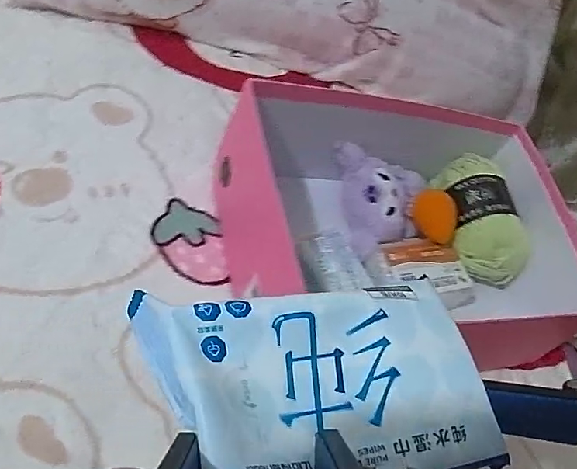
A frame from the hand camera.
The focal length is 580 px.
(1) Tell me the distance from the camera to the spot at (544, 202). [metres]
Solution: 0.500m
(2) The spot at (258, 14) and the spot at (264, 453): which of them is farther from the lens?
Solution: The spot at (258, 14)
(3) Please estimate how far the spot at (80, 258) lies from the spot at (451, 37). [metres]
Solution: 0.445m
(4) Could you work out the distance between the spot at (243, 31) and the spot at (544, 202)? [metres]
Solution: 0.342m
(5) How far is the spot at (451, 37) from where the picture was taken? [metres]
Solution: 0.593m
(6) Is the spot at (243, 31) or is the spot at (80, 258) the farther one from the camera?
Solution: The spot at (243, 31)
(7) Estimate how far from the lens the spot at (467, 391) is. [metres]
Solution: 0.172m
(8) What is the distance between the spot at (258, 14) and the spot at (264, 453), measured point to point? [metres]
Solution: 0.508m
